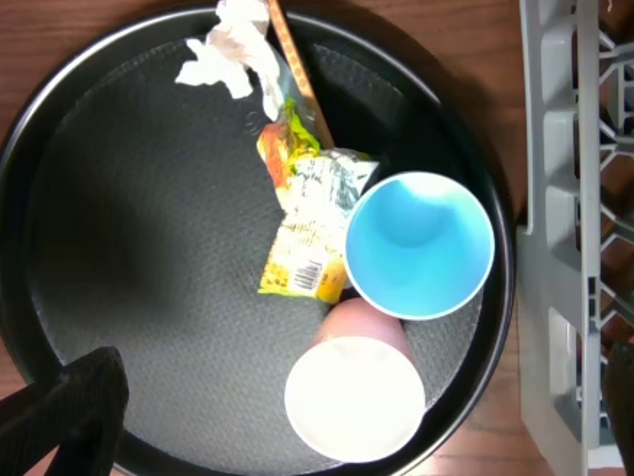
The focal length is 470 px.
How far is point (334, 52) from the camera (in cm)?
30.0
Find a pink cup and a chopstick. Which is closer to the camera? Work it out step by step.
Pink cup: at (354, 388), depth ≈ 25.7 cm
Chopstick: at (325, 141), depth ≈ 29.3 cm
Compare the depths: 25.7 < 29.3
Closer: pink cup
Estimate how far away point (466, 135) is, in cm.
29.1
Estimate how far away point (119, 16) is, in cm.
30.6
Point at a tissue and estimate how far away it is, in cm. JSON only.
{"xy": [234, 48], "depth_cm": 27.1}
